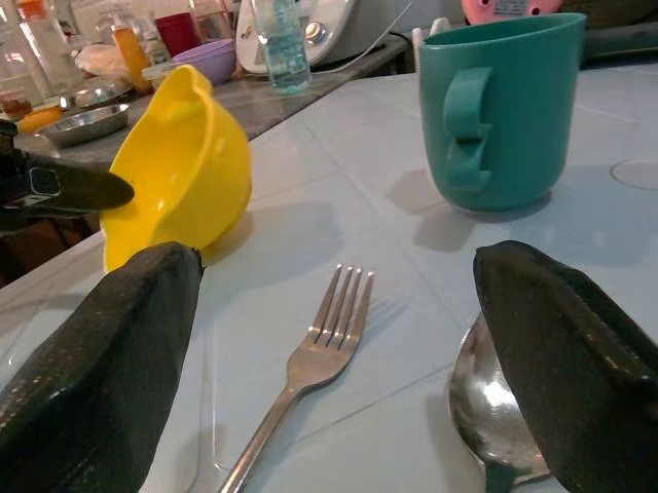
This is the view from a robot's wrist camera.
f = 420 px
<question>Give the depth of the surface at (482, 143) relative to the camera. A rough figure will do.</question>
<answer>Approximately 185 millimetres.</answer>
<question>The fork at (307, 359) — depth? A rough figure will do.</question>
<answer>Approximately 165 millimetres.</answer>
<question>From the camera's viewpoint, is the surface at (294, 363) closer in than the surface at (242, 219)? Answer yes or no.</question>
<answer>Yes.</answer>
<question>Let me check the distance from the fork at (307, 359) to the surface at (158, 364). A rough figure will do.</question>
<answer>Approximately 97 millimetres.</answer>
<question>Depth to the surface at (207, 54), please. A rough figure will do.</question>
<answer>Approximately 881 millimetres.</answer>
